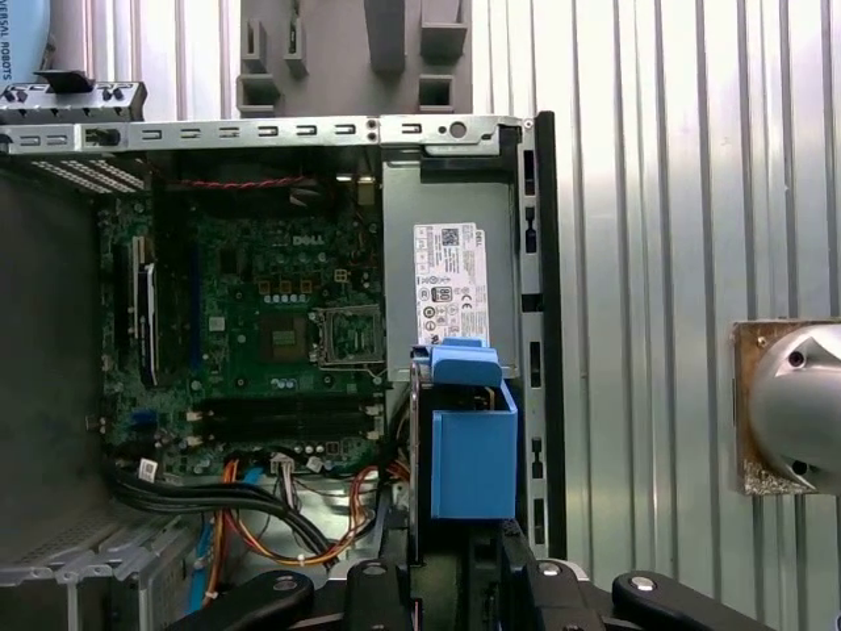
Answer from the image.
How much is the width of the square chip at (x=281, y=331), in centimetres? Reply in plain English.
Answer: Around 4.0 centimetres, I'd say.
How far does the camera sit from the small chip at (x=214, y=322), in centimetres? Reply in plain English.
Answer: I'd estimate 44.6 centimetres.
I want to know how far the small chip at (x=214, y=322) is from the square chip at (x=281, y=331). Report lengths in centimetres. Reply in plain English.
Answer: roughly 5.9 centimetres
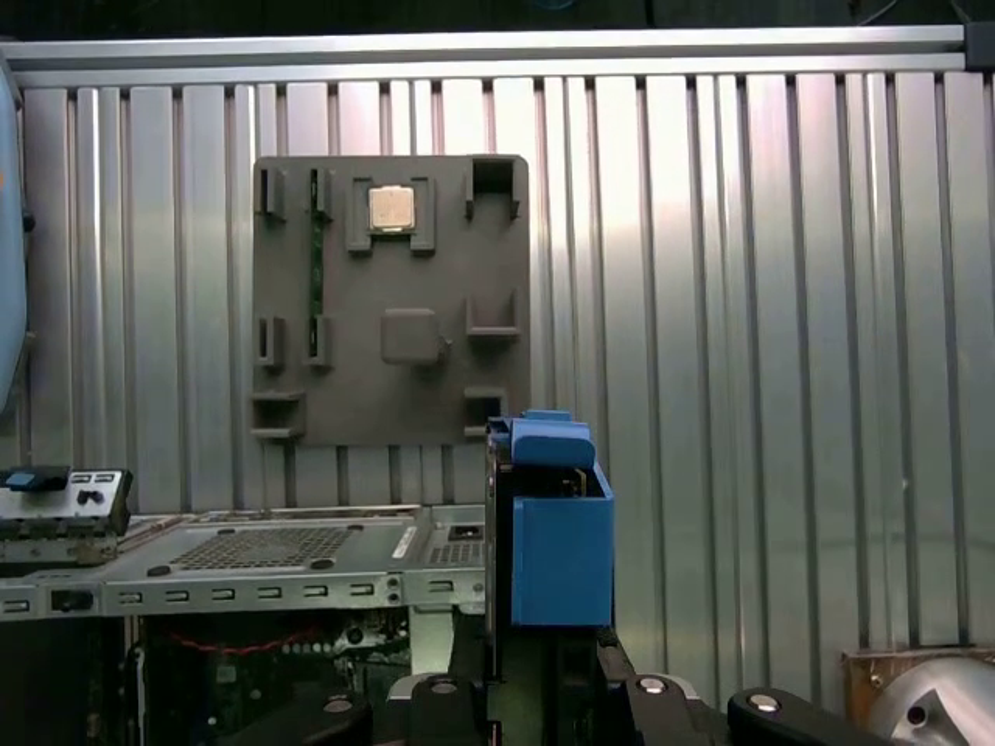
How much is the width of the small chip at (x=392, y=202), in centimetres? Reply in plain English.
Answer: Around 3.3 centimetres, I'd say.
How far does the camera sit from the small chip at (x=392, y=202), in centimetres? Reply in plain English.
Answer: I'd estimate 44.6 centimetres.
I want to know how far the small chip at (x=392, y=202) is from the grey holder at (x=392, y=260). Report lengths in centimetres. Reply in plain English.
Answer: roughly 4.1 centimetres
